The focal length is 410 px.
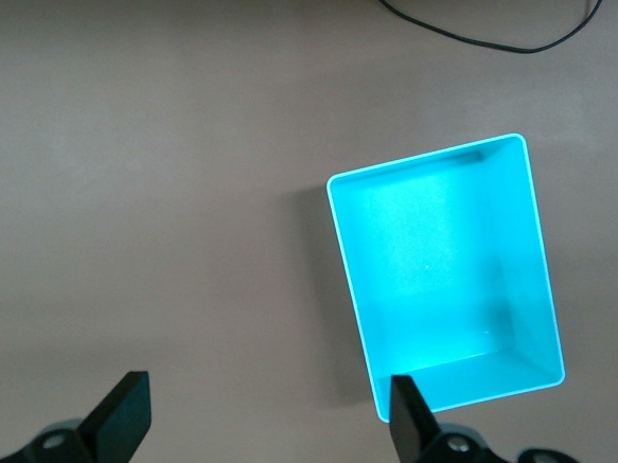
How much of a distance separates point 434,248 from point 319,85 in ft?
0.927

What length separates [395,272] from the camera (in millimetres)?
597

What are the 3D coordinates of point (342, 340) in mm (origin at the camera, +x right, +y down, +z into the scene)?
(50, 162, 608)

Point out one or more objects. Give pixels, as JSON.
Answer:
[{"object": "cable", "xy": [468, 40]}]

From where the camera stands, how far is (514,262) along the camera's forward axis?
22.15 inches

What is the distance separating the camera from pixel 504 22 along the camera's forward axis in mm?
568

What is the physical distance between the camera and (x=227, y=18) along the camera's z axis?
1.836ft

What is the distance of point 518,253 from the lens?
0.549 meters

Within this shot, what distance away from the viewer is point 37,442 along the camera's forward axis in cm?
10.3

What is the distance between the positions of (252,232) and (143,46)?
0.983ft

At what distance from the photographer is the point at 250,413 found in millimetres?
617

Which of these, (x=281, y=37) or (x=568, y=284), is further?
(x=568, y=284)

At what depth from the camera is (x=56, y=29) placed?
55.6 cm

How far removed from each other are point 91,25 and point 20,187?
0.817 ft

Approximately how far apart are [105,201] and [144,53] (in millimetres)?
215

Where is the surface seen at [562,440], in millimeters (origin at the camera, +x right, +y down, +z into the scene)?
(388, 320, 629)

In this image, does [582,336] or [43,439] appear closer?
[43,439]

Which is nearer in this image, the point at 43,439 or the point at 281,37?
the point at 43,439
